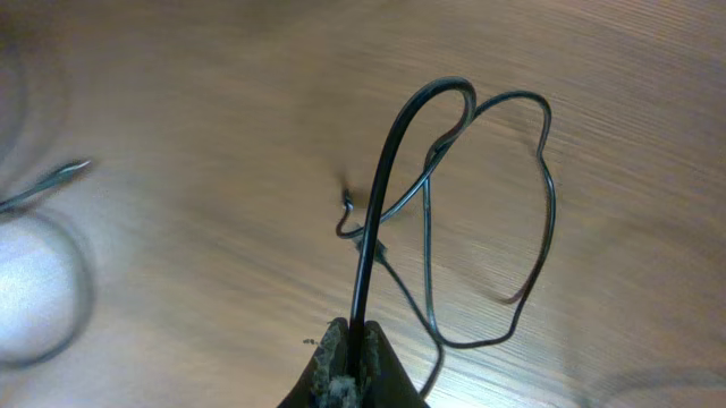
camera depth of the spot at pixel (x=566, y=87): 265 millimeters
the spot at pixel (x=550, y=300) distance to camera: 268 millimeters
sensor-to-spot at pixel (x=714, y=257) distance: 261 millimeters
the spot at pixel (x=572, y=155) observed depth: 265 millimeters
